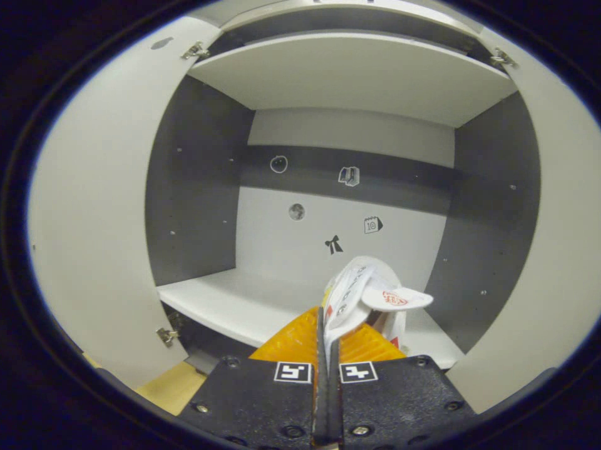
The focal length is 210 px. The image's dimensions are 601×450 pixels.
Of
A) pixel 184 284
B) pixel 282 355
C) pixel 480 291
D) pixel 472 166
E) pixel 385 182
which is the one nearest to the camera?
pixel 282 355

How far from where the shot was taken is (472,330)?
14.5cm

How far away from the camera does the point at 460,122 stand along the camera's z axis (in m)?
0.265

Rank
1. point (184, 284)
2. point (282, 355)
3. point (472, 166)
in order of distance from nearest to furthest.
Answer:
point (282, 355) < point (472, 166) < point (184, 284)

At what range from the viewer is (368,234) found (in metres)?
0.409

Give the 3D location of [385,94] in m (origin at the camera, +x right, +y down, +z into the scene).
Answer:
(0.147, -0.280, 0.271)

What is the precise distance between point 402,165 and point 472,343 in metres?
0.386

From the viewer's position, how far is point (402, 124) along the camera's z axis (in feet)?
1.127

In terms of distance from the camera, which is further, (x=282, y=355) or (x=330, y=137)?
(x=330, y=137)

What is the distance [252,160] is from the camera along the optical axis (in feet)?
1.532

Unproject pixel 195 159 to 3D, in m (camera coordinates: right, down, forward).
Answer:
(-0.200, -0.138, 0.321)

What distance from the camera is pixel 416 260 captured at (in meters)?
0.382

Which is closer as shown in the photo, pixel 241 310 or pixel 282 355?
pixel 282 355

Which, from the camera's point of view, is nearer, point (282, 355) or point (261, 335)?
point (282, 355)

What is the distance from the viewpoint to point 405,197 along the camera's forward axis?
14.57 inches

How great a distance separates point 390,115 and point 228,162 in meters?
0.382

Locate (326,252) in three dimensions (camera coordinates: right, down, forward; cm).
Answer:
(5.8, 7.0, 44.7)

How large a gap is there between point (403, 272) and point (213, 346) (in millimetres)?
490

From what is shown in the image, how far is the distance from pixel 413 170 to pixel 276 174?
0.305m

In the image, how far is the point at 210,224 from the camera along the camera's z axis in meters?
0.404

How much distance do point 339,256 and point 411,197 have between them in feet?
0.712

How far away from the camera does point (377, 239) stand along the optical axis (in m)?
0.404

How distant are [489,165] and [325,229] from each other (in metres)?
0.354
